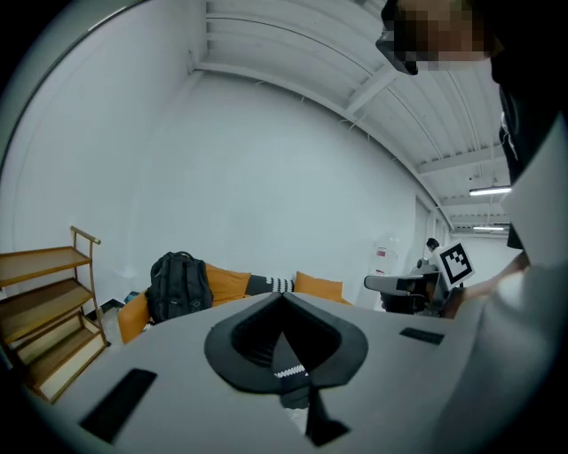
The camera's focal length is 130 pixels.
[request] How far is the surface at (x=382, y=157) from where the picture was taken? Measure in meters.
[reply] 1.635 m.
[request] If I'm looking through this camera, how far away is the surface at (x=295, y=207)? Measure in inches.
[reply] I'd estimate 48.4 in.
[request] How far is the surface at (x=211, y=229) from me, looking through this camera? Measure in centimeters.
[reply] The surface at (x=211, y=229) sits about 101.5 cm away.
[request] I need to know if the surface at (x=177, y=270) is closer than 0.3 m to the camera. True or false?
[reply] false
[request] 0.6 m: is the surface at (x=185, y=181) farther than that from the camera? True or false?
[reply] true
